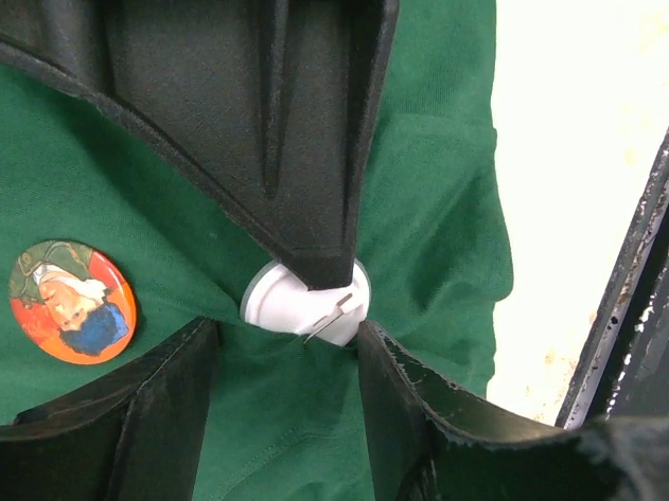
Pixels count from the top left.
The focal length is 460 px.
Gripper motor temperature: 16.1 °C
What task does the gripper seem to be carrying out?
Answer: handling round pin badges on cloth
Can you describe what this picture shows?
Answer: A black gripper reaches over a green cloth towards a pale disc with a metal pin, while a round badge with a colourful picture of a figure lies to the left.
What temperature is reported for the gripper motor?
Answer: The gripper motor temperature is 16.1 °C.
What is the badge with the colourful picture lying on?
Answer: a green cloth
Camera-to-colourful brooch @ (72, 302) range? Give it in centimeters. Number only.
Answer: 15
